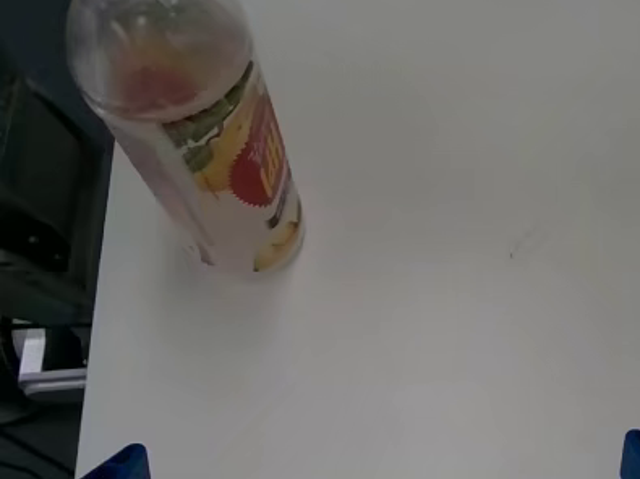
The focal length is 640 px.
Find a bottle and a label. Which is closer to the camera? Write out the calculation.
Bottle: at (170, 65), depth ≈ 21.5 cm
Label: at (230, 180), depth ≈ 27.3 cm
Depths: 21.5 < 27.3
Answer: bottle
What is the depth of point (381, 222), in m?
0.366
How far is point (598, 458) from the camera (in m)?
0.309
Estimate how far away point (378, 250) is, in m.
0.359
